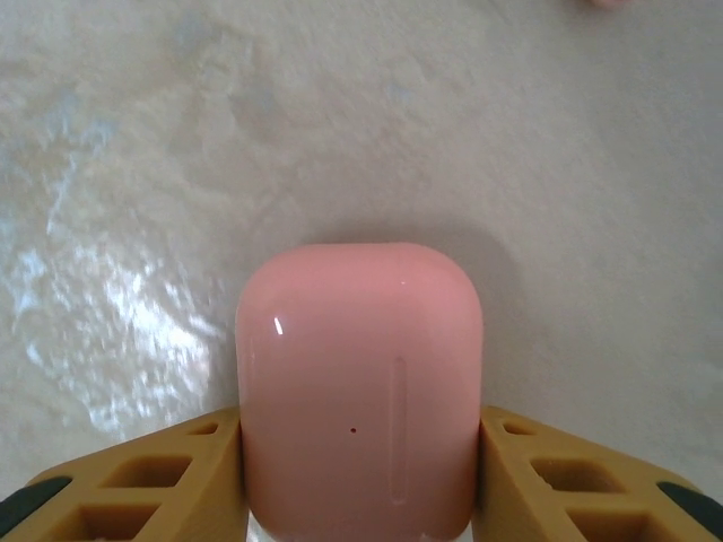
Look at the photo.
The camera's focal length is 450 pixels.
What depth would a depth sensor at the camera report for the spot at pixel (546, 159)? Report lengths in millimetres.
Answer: around 91 millimeters
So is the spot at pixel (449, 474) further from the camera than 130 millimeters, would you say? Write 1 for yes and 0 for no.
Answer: 0
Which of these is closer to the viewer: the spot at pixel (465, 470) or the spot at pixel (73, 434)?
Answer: the spot at pixel (465, 470)
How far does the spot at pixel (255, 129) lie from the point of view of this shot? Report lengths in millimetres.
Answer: around 92 millimeters
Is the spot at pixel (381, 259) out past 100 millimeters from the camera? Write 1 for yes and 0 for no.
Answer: 0
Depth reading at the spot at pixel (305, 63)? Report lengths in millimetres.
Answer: around 90 millimeters
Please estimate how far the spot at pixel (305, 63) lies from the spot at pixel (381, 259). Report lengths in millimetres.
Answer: around 45 millimeters
